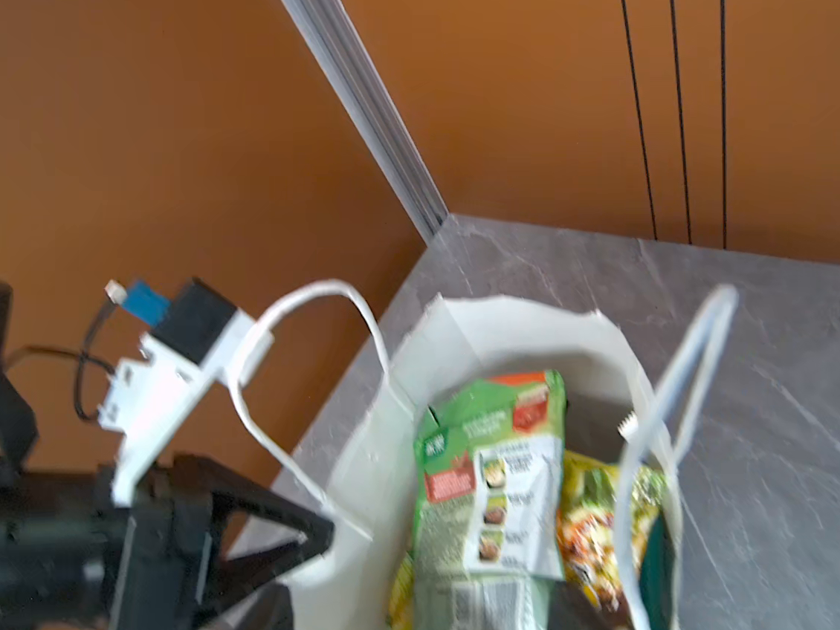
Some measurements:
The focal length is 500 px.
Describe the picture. A white bag with loop handles holds colourful food packets on a grey marbled surface, with orange panels behind it and a black robotic gripper at the left.
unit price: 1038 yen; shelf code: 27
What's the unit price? The unit price is 1038 yen.
How far do the fingertips need to slide left or right to match up with the green snack packet at <488, 508> in millimeters? 39 mm right
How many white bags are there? Just one
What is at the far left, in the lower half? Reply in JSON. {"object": "black robotic gripper"}
